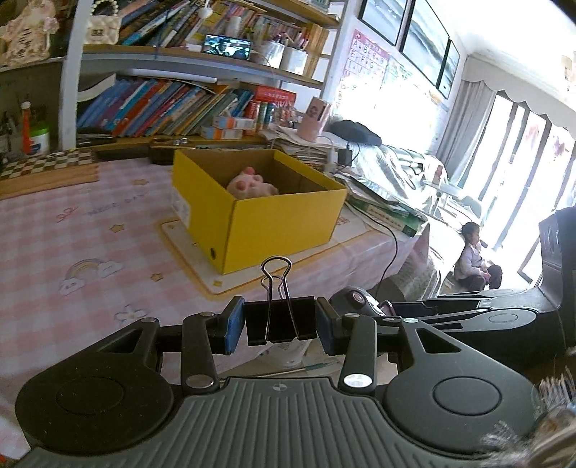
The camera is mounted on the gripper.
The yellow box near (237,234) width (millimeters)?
292 mm

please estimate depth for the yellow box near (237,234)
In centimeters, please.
34.3 cm

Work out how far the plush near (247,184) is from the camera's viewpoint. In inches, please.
19.9 in

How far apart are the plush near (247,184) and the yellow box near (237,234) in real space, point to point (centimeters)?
19.1 cm

